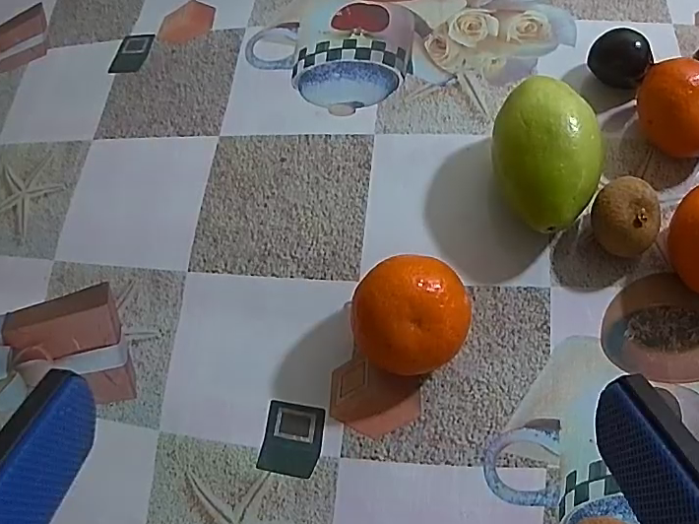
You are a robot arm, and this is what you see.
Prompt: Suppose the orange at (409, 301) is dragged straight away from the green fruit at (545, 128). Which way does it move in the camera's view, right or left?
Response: left

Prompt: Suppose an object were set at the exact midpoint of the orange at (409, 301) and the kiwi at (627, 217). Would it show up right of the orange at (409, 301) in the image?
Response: yes

